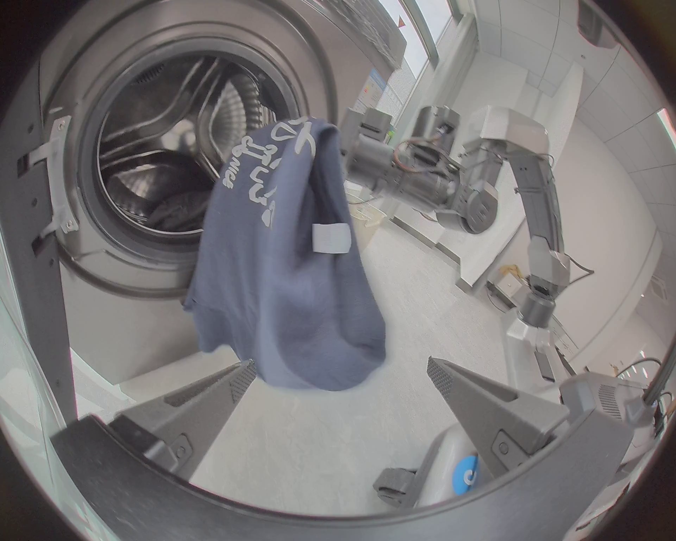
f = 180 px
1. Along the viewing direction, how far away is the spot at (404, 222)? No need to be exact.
238 centimeters
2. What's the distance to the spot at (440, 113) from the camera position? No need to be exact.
14 centimeters
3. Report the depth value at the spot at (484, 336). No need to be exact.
109 centimeters
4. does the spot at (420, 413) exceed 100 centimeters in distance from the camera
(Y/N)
N
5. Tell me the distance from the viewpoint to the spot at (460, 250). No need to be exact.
222 centimeters
